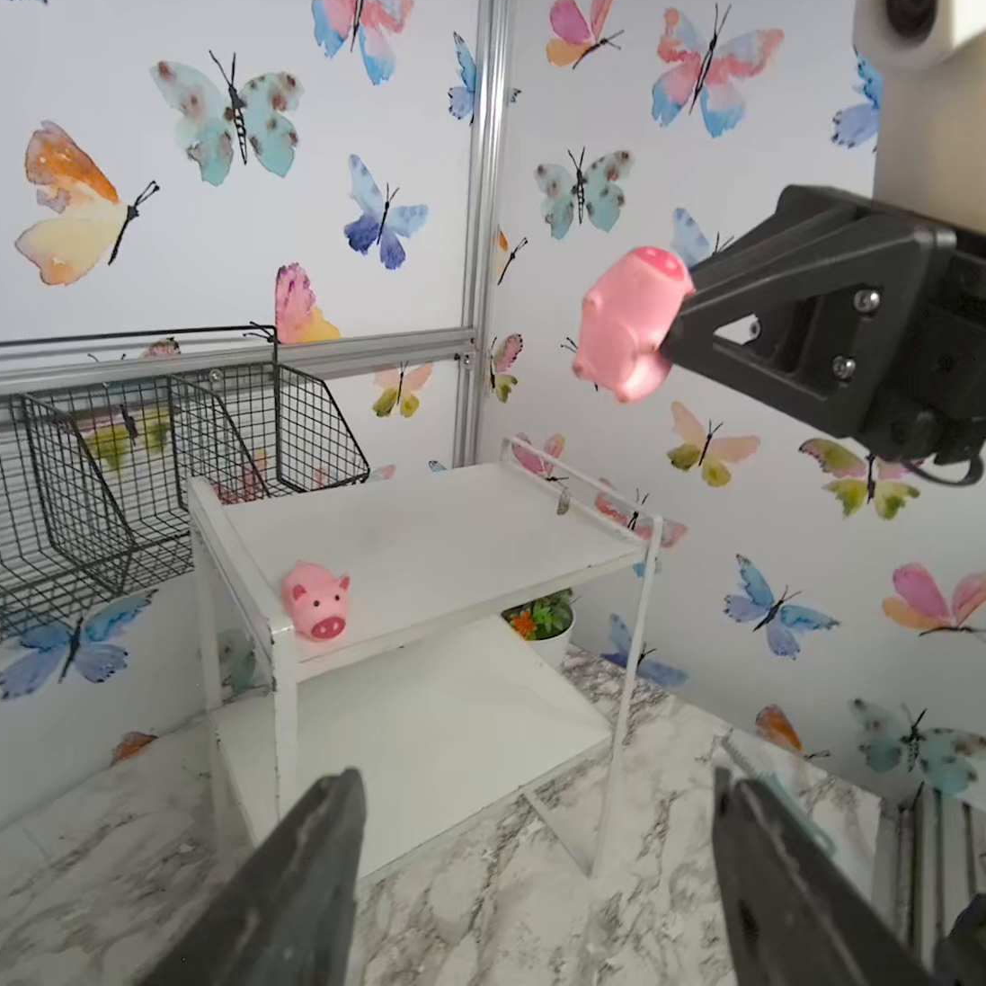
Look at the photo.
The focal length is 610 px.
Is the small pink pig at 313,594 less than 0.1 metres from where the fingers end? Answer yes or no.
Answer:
no
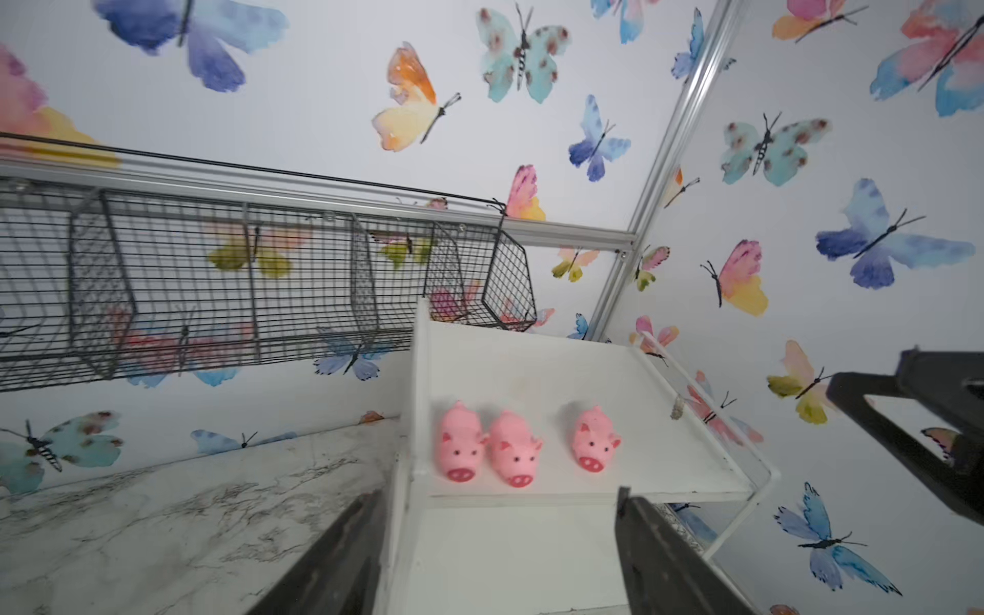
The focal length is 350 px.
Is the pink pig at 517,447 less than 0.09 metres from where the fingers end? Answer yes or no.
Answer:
no
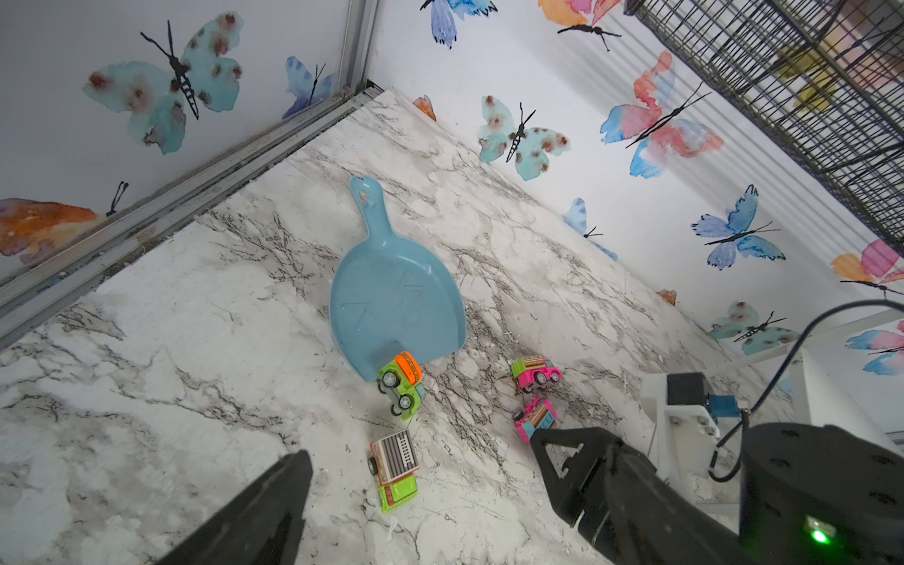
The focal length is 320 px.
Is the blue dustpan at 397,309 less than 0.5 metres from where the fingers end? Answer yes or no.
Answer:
yes
